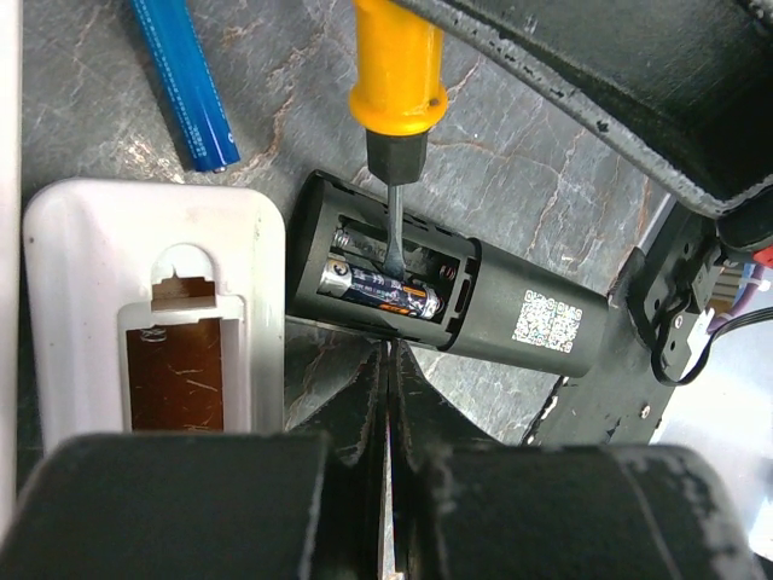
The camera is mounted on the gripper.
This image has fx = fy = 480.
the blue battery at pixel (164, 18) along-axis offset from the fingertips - 2.1 cm.
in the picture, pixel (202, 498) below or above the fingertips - Below.
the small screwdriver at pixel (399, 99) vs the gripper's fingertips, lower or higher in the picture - Higher.
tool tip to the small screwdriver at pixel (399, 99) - 8.4 cm.
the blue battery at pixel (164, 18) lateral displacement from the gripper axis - 4.3 cm to the left.
